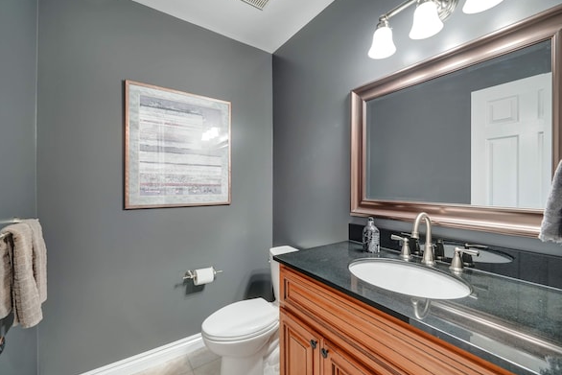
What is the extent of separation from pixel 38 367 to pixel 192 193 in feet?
4.09

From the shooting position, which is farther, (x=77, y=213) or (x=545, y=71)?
(x=77, y=213)

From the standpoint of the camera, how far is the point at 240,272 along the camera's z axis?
204 centimetres

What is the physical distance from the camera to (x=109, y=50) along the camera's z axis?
4.98 feet

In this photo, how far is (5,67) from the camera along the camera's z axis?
995 millimetres

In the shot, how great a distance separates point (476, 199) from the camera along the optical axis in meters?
0.96

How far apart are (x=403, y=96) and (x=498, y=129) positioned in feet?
1.50

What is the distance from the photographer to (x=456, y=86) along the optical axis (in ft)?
3.35

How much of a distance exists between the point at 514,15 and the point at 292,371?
167 centimetres

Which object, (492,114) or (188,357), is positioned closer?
(492,114)

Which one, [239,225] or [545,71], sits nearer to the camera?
[545,71]

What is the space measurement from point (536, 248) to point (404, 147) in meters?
0.64

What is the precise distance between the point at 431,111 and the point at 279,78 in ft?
4.51

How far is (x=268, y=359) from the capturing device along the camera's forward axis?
1652mm

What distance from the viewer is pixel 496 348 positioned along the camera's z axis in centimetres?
50

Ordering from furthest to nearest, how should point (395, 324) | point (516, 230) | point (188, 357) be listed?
point (188, 357), point (516, 230), point (395, 324)

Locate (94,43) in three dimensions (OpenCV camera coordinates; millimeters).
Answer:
(-1142, -884, 1475)

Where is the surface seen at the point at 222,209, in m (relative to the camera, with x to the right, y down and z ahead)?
(-0.47, 0.18, 1.95)

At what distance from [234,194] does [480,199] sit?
160 cm

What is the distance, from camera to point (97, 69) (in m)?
1.49

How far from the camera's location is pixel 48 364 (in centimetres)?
140

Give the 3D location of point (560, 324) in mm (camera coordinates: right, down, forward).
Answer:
(683, 334, 579)

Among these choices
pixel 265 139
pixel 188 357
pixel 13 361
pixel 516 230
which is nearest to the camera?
pixel 516 230
